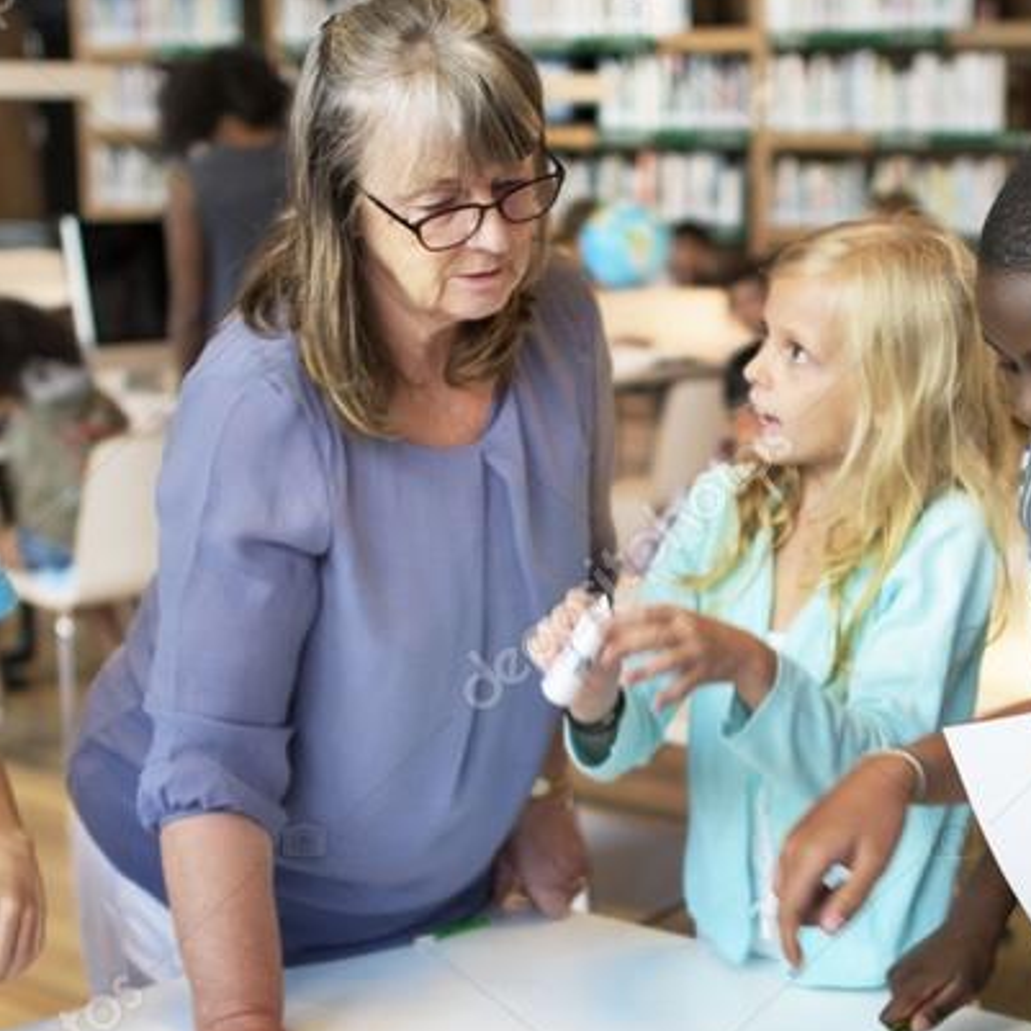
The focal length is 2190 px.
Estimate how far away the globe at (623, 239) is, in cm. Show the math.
Edge pixels: (576, 243), (671, 243)
Actual size ≈ 29.0 cm
Size in pixels = 671 − 576 = 95 px
Depth = focal length × actual size / size in pixels = 2190 × 29.0 / 95 = 668.5 cm
